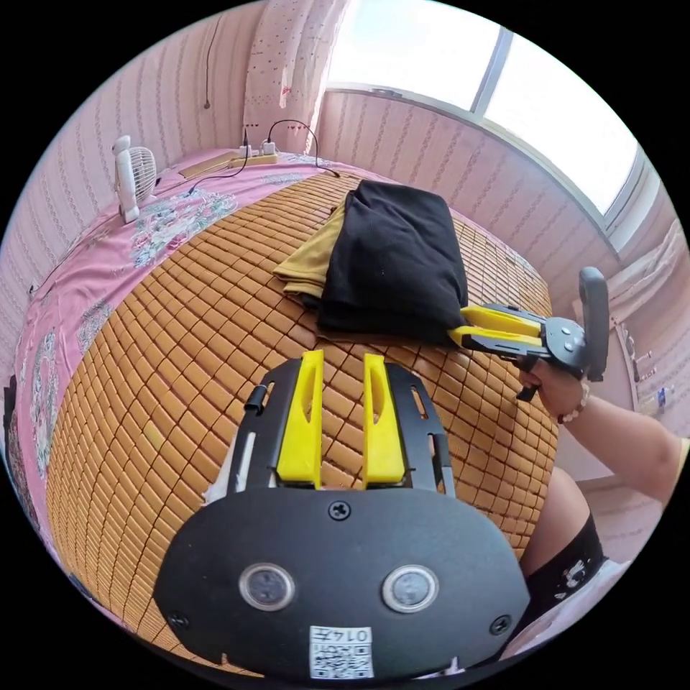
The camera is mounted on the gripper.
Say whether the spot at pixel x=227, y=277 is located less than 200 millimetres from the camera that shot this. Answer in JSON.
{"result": false}
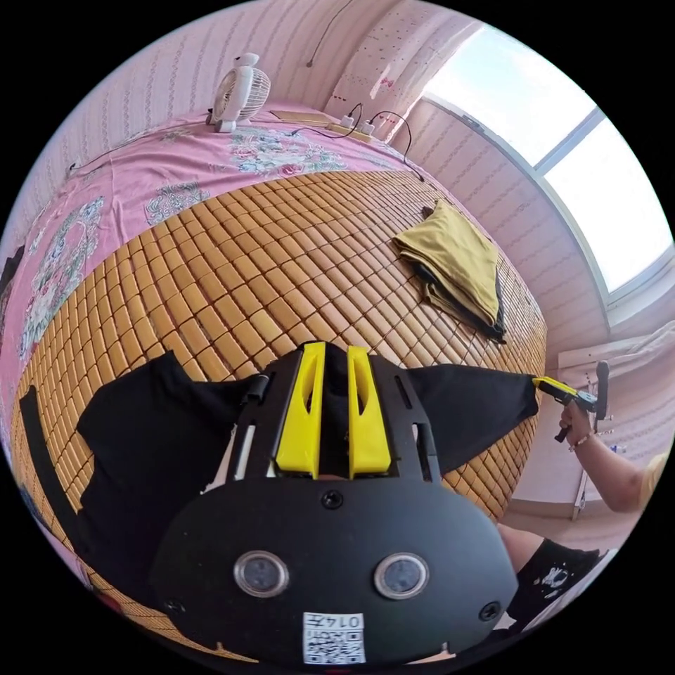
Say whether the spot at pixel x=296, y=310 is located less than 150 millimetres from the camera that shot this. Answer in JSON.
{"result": false}
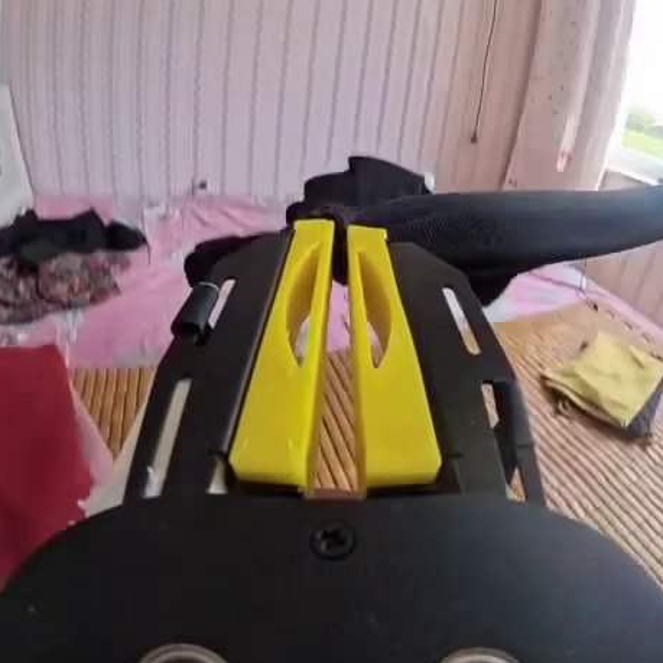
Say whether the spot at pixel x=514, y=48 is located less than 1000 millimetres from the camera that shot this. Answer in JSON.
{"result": false}
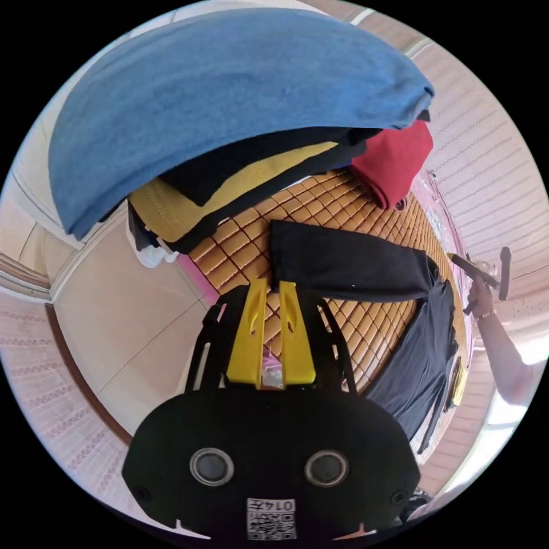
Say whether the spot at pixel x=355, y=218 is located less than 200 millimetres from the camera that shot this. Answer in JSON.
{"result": false}
